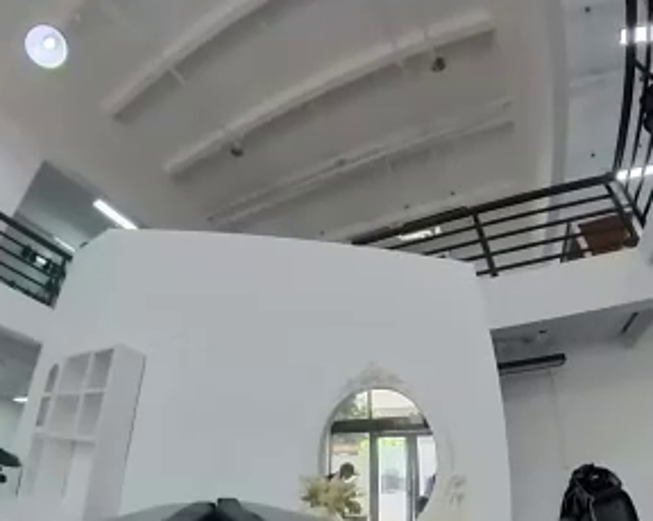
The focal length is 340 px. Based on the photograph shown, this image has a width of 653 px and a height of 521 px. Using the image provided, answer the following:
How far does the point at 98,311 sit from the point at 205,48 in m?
4.400

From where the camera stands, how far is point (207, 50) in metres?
4.869

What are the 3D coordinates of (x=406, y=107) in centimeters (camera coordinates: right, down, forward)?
(131.6, -238.4, 556.7)

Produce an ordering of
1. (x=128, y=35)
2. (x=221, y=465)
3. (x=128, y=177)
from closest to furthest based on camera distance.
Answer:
(x=221, y=465) < (x=128, y=35) < (x=128, y=177)

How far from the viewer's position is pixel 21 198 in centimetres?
357.7

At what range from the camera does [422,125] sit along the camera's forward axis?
5.808 metres

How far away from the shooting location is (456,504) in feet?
3.296

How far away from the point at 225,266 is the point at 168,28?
14.767 ft

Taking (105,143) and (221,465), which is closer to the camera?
(221,465)

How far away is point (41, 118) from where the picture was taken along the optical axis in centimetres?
417.9

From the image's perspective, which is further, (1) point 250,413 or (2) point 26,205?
(2) point 26,205

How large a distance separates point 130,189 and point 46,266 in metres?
2.378

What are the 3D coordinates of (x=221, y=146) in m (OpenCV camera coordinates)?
(-1.799, -2.134, 6.058)

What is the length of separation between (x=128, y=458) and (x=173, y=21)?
5.624 meters

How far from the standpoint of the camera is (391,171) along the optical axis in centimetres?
635.7

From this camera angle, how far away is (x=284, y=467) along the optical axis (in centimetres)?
126.7

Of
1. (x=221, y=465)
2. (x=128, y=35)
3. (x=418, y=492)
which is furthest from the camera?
(x=128, y=35)

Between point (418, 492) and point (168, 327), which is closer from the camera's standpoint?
point (418, 492)

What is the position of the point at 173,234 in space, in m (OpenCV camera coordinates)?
(-1.228, -0.251, 2.649)

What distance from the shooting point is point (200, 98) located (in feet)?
18.037

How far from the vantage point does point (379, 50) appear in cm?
492.6

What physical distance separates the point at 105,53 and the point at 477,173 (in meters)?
6.406

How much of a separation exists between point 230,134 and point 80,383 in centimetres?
507.4
